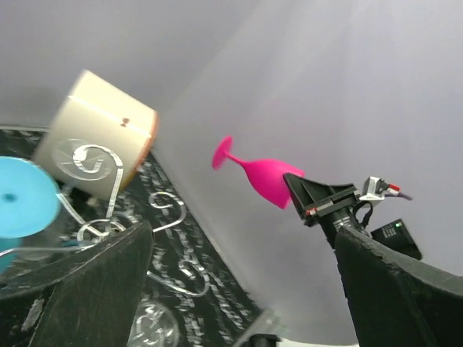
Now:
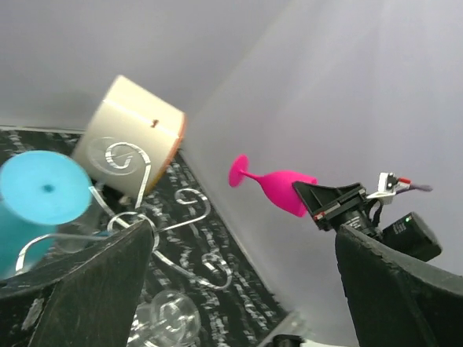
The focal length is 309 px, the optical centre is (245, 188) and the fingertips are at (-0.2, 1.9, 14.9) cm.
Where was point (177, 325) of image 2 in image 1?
[155, 338]
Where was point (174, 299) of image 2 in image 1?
[153, 311]
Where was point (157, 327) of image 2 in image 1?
[134, 341]
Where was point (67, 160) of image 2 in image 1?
[30, 165]
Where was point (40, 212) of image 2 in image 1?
[2, 224]
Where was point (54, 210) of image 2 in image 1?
[18, 222]
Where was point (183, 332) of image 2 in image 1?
[161, 345]
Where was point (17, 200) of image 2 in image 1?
out of view
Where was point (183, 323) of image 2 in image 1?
[162, 335]
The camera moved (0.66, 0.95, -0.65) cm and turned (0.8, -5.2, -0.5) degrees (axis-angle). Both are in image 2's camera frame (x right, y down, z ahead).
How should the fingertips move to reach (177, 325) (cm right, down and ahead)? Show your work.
In image 1: (155, 338)
Lens distortion: small
Without the rotation = (155, 338) rotated by (-0.8, 5.2, 0.5) degrees = (183, 339)
Shift in y = 339 − 325 = 14 px
Pixels from centre = 339 − 188 = 151 px
Depth = (focal length × move down − pixels from centre × move ahead) / shift = (309 × 0.95 − 151 × (-0.65)) / 14 = (293.55 − (-98.15)) / 14 = 391.7 / 14 = 28.0 cm
Right of the camera ≈ -6.3 cm
Down from the camera ≈ 12.6 cm
Offset = (right, down, depth) − fingertips = (-6.3, 12.6, 28.0) − (-0.2, 1.9, 14.9) = (-6.1, 10.7, 13.1) cm
Between the fingers? no
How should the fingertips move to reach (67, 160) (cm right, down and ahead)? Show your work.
In image 1: (30, 165)
Lens distortion: small
Without the rotation = (30, 165) rotated by (-0.8, 5.2, 0.5) degrees = (70, 169)
Shift in y = 169 − 160 = 9 px, too small to triangulate
Depth by eye ≈ 30.4 cm
Right of the camera ≈ -17.8 cm
Down from the camera ≈ -2.8 cm
Offset = (right, down, depth) − fingertips = (-17.8, -2.8, 30.4) − (-0.2, 1.9, 14.9) = (-17.6, -4.7, 15.5) cm
Between the fingers? no
